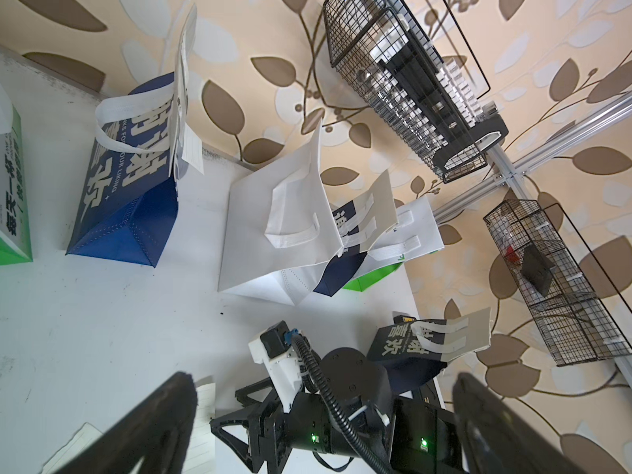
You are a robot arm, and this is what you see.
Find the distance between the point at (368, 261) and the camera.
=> 23.6 inches
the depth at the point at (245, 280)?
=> 16.7 inches
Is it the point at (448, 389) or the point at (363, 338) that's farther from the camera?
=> The point at (448, 389)
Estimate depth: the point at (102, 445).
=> 2.6 inches
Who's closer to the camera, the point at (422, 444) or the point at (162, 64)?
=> The point at (422, 444)
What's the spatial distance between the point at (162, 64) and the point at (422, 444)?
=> 25.0 inches
